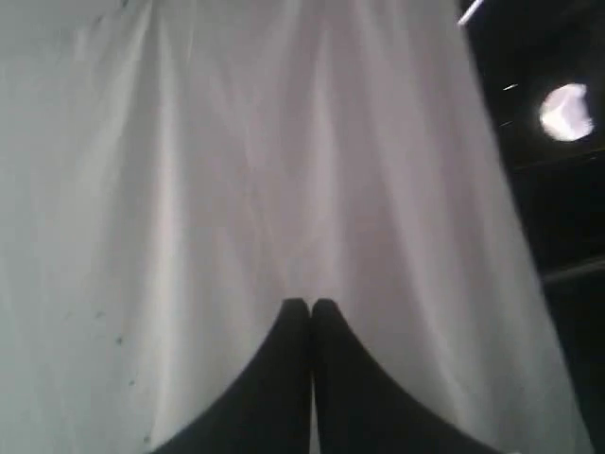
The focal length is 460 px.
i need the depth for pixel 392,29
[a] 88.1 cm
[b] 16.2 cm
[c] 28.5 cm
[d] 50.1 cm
[d]

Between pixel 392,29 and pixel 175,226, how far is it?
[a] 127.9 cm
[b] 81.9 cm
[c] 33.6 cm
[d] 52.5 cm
[c]

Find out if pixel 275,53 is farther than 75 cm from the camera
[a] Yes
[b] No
[b]

